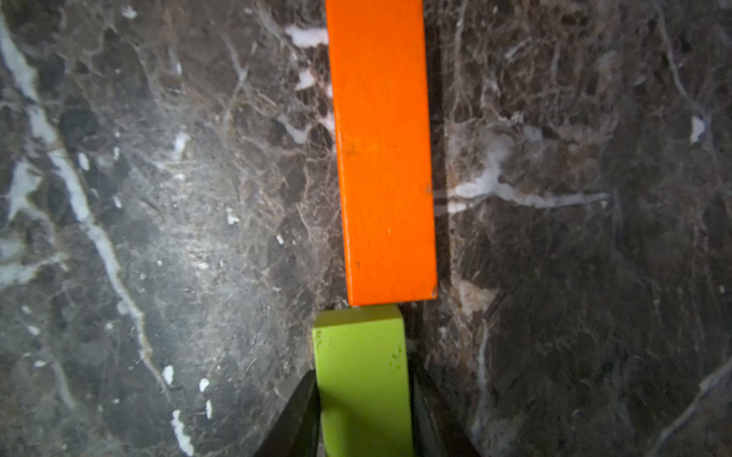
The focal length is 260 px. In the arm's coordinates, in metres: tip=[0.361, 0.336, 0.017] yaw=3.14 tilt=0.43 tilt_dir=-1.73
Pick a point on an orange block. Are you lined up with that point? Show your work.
Orange block: pixel (374, 29)
Going straight down, the gripper lands at: (364, 380)
Gap right in the picture ≈ 0.002 m
Gap up in the picture ≈ 0.108 m
Picture right, in the arm's axes = (cos(yaw), sin(yaw)) = (cos(3.14), sin(3.14)) = (-1.000, 0.002)
Picture up, in the arm's axes = (-sin(yaw), cos(yaw)) = (-0.002, -1.000)
Move = gap right × picture right + gap up × picture up = 0.002 × (-1.000, 0.002) + 0.108 × (-0.002, -1.000) = (-0.002, -0.108) m
Target = tip + move = (0.361, 0.336) + (-0.002, -0.108) = (0.359, 0.228) m
Distance to move = √((-0.002)² + (-0.108)²) = 0.108 m
Lined up (within 0.02 m)? 0.108 ≥ 0.02, so no
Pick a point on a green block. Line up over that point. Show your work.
Green block: pixel (359, 348)
Going straight down, the gripper lands at: (364, 380)
Gap right in the picture ≈ -0.002 m
Gap up in the picture ≈ 0.017 m
Picture right, in the arm's axes = (cos(yaw), sin(yaw)) = (cos(3.14), sin(3.14)) = (-1.000, 0.002)
Picture up, in the arm's axes = (-sin(yaw), cos(yaw)) = (-0.002, -1.000)
Move = gap right × picture right + gap up × picture up = -0.002 × (-1.000, 0.002) + 0.017 × (-0.002, -1.000) = (0.002, -0.017) m
Target = tip + move = (0.361, 0.336) + (0.002, -0.017) = (0.363, 0.319) m
Distance to move = √(0.002² + (-0.017)²) = 0.017 m
Already lined up (within 0.02 m)? 0.017 < 0.02, so yes
